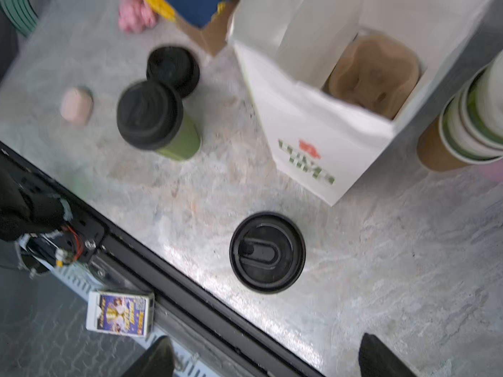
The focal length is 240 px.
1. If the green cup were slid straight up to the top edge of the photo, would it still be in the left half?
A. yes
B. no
A
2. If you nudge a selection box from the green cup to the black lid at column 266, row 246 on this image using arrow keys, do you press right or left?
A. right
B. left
A
